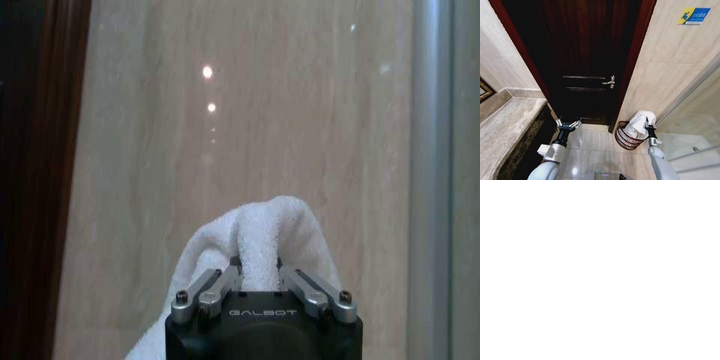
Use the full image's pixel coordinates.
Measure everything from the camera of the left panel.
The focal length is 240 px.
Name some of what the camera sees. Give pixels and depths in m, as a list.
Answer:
- towel (271, 223): 0.193 m

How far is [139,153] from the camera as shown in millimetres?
333

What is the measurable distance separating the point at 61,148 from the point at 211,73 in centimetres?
21.2

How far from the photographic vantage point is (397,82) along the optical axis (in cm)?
37.6

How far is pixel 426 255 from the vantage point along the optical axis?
0.32 m

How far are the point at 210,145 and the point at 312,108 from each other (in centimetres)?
15.7

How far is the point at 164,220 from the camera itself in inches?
12.96

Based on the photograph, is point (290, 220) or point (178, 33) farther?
point (178, 33)

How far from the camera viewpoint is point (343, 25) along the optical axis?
376mm

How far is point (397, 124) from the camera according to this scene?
370 millimetres

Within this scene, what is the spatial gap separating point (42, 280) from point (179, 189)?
0.19m

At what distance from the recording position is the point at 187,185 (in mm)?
336

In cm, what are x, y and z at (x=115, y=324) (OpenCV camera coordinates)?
(-16.4, 13.6, 31.4)

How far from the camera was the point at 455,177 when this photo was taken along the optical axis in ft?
1.05

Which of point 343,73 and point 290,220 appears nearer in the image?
point 290,220

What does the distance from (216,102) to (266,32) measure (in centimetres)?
11.1

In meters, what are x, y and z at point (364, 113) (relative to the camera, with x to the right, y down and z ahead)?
(0.185, -0.080, 0.367)

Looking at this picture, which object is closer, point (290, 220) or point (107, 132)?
point (290, 220)
